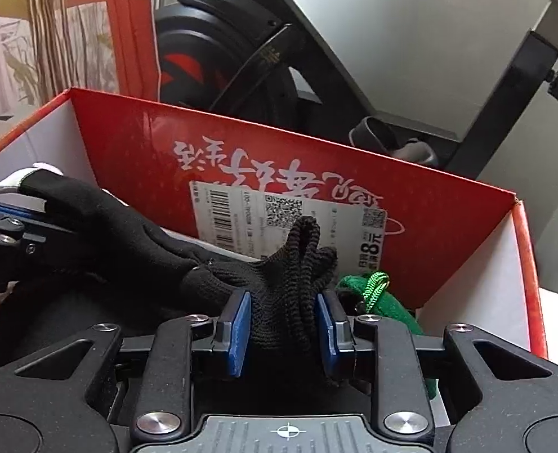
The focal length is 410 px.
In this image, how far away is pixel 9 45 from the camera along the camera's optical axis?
448 millimetres

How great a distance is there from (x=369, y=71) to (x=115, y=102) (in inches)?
32.73

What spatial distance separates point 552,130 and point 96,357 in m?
1.049

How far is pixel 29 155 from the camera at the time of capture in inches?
9.44

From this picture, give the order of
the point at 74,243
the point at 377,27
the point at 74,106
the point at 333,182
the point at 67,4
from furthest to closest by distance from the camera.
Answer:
the point at 377,27
the point at 67,4
the point at 74,106
the point at 333,182
the point at 74,243

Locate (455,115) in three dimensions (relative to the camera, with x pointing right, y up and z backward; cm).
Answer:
(42.3, 26.2, -91.8)

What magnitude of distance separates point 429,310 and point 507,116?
498mm

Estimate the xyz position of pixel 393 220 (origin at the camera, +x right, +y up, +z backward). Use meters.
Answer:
(0.069, 0.003, -0.248)

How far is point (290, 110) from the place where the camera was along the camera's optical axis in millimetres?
805

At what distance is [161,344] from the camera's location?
8.5cm

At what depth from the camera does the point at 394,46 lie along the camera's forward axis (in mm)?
894

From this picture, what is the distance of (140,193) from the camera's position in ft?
0.986

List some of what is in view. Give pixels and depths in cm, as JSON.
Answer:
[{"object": "box", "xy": [472, 236], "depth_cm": 23.7}, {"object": "glove", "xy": [123, 224], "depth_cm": 18.7}]

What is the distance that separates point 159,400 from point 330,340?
47mm

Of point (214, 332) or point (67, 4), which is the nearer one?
point (214, 332)

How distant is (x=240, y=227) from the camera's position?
289 millimetres

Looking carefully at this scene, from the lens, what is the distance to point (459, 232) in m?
0.239
